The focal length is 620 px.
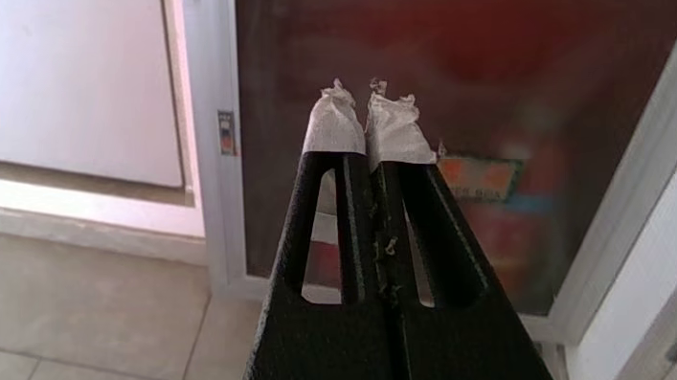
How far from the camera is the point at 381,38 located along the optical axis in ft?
2.674

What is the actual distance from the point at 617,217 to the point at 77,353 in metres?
1.066

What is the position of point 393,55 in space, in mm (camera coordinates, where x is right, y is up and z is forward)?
(73, 182, 830)

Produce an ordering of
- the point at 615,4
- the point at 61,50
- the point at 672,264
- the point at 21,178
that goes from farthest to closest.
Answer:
1. the point at 21,178
2. the point at 61,50
3. the point at 672,264
4. the point at 615,4

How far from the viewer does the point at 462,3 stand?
0.765 meters

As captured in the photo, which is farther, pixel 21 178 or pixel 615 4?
pixel 21 178

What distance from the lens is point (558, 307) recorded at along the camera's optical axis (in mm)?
1137

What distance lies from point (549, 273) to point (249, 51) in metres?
0.628

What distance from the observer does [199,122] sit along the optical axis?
3.131 ft

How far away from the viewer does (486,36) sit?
0.793 m

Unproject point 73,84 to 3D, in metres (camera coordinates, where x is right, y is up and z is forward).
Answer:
(-0.533, 0.212, 1.216)

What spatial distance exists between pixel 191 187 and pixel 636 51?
0.933m

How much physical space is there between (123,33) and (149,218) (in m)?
0.465

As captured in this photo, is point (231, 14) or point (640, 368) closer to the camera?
point (231, 14)

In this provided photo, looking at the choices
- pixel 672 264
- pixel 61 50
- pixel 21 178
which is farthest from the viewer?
pixel 21 178

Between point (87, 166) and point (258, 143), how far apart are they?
0.589 m

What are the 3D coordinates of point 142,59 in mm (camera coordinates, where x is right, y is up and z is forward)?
(-372, 247, 1152)

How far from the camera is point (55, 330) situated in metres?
1.334

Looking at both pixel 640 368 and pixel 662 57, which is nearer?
pixel 662 57

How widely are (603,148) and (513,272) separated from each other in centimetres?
29.8

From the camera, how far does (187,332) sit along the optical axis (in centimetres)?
136.5

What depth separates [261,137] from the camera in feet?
3.158

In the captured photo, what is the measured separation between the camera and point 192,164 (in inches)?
51.77
